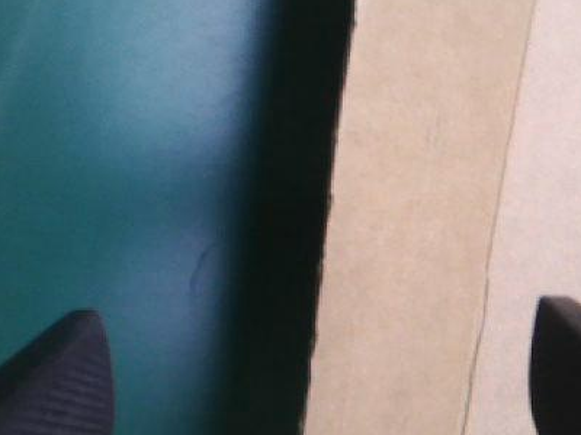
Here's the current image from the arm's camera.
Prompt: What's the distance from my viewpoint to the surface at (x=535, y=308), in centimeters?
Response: about 26.5cm

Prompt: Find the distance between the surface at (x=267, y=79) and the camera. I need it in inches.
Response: about 8.7in

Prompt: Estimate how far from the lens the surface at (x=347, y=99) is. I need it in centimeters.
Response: about 17.1cm

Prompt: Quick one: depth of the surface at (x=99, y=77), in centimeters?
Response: about 20.8cm

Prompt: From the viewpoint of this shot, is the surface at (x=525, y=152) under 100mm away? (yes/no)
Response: no

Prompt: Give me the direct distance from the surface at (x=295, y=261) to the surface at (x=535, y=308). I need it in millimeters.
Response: about 95mm

